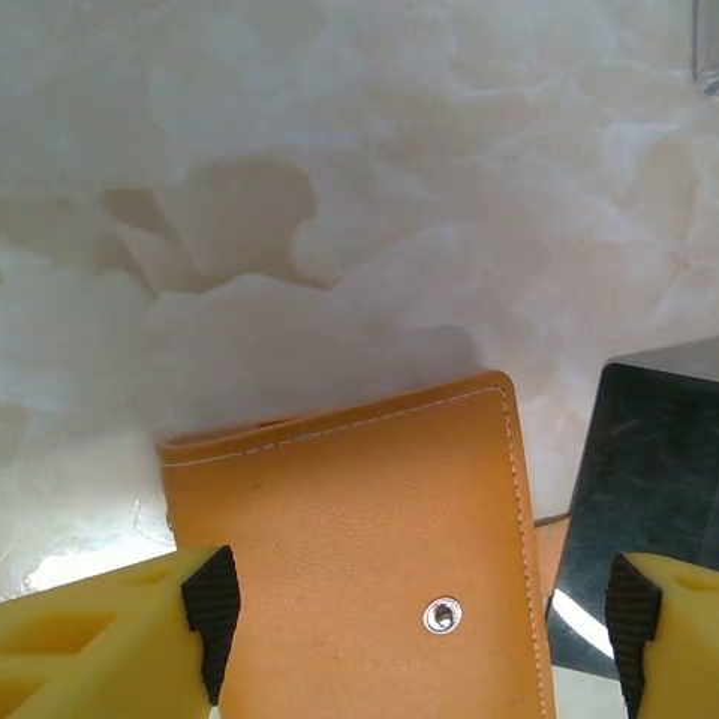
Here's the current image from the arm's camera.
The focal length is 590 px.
To centre the black card at pixel <689, 456> in a zoomed-in view, which direction should the view window pan, left or right? Format: JSON
=> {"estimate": "right"}
One statement says the black card at pixel <689, 456> is right of the image centre; another says it is left. Which should be rejected, the second or the first? Format: JSON
=> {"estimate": "the second"}
